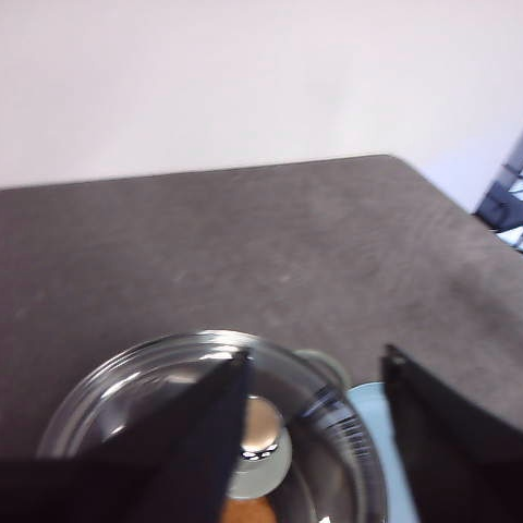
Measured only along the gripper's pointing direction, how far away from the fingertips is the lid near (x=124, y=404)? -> 20.3 cm
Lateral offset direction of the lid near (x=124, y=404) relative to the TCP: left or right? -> Left
